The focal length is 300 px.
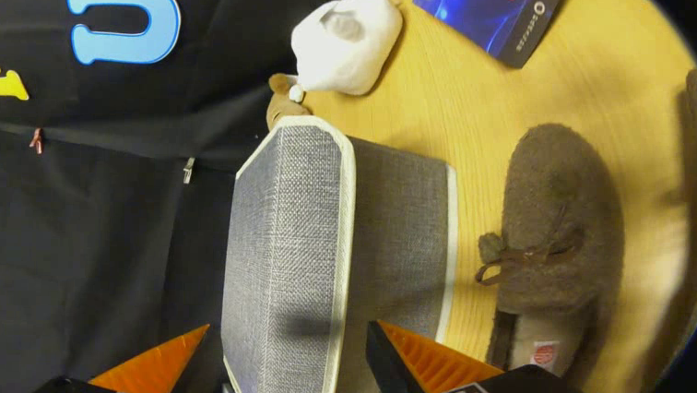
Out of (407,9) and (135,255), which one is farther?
(135,255)

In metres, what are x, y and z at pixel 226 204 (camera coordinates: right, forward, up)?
(-0.459, 1.076, -0.032)

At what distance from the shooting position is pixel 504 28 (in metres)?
0.198

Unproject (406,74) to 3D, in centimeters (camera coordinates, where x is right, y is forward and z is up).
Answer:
(8.5, 38.0, 19.0)

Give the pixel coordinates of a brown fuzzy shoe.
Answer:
(559,232)

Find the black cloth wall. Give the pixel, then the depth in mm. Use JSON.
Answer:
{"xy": [65, 250], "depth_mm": 732}

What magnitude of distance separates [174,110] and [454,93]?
2.941 ft

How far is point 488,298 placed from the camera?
0.246 metres

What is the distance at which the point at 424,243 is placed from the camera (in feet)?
0.850

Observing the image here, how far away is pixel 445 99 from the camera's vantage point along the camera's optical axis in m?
0.322

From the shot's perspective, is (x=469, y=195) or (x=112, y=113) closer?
(x=469, y=195)

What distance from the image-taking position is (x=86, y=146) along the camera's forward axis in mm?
851

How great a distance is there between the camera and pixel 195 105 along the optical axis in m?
0.845

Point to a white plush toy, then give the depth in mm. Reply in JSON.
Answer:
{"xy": [345, 42], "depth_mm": 344}

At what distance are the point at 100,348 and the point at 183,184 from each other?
826 millimetres

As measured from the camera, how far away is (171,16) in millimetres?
469

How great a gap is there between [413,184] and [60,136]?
1.329 metres

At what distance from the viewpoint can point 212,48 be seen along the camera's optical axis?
612 millimetres

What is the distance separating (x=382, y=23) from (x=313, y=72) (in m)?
0.126

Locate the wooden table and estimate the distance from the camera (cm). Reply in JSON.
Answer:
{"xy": [471, 112], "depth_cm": 29.1}

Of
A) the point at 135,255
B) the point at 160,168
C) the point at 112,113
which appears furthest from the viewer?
the point at 160,168

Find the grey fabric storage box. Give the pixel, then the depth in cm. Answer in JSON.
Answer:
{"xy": [396, 250], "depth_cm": 23.9}
